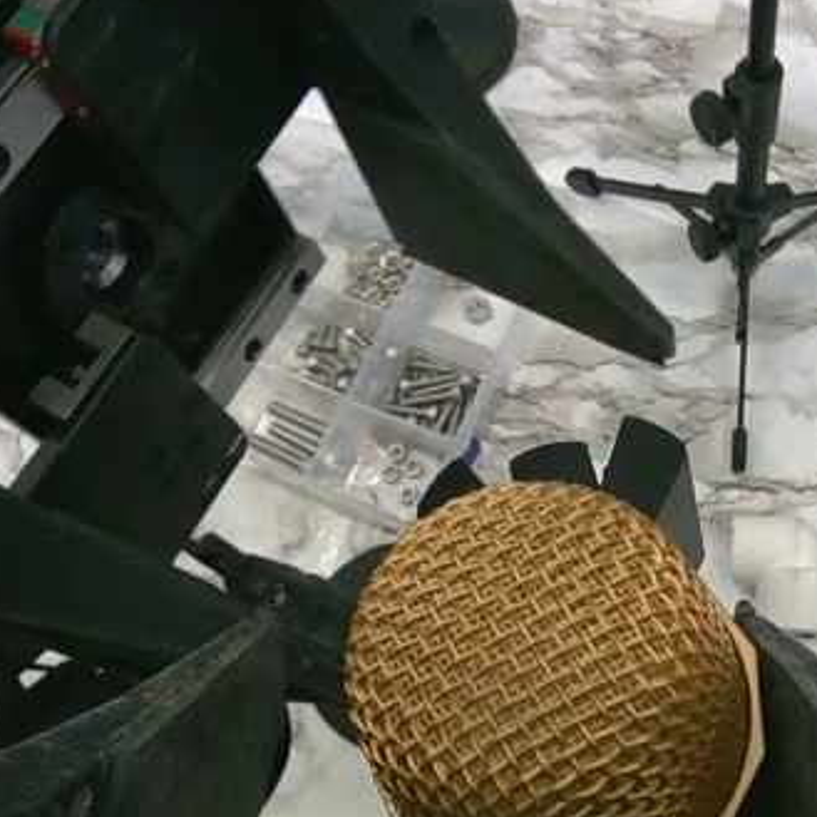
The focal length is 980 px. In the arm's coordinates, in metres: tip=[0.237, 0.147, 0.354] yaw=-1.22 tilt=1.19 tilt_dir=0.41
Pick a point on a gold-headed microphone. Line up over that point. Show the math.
Gold-headed microphone: at (550, 676)
Where the gripper would land: (503, 638)
Gap right in the image ≈ 0.011 m
Gap up in the image ≈ -0.010 m
Image right, in the arm's axes = (cos(yaw), sin(yaw)) = (cos(-1.22), sin(-1.22)) = (0.344, -0.939)
Image up, in the arm's axes = (-sin(yaw), cos(yaw)) = (0.939, 0.344)
Move = gap right × image right + gap up × image up = 0.011 × (0.344, -0.939) + (-0.010) × (0.939, 0.344) = (-0.006, -0.014) m
Goal = tip + move = (0.237, 0.147) + (-0.006, -0.014) = (0.231, 0.133) m
Distance to move = √((-0.006)² + (-0.014)²) = 0.015 m
Lined up before the move (within 0.02 m)? 0.015 < 0.02, so yes
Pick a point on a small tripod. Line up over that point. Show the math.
Small tripod: at (731, 219)
Where the gripper would land: (503, 638)
Gap right in the image ≈ 0.059 m
Gap up in the image ≈ 0.248 m
Image right, in the arm's axes = (cos(yaw), sin(yaw)) = (cos(-1.22), sin(-1.22)) = (0.344, -0.939)
Image up, in the arm's axes = (-sin(yaw), cos(yaw)) = (0.939, 0.344)
Move = gap right × image right + gap up × image up = 0.059 × (0.344, -0.939) + 0.248 × (0.939, 0.344) = (0.253, 0.030) m
Goal = tip + move = (0.237, 0.147) + (0.253, 0.030) = (0.490, 0.177) m
Distance to move = √(0.253² + 0.030²) = 0.255 m
Lined up before the move (within 0.02 m)? 0.255 ≥ 0.02, so no
